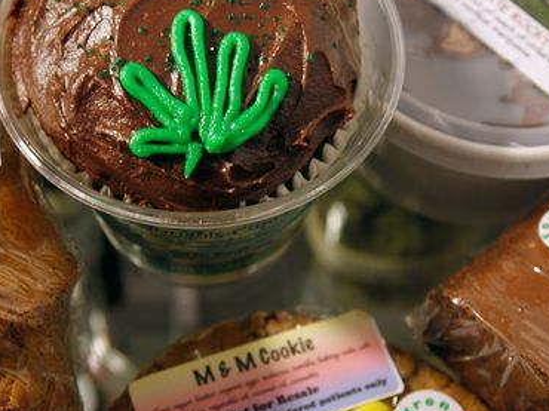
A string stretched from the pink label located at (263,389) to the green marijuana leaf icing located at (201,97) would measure 74 mm.
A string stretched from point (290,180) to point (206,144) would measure 27 mm.
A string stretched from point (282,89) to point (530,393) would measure 90 mm.
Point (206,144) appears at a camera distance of 288 mm.
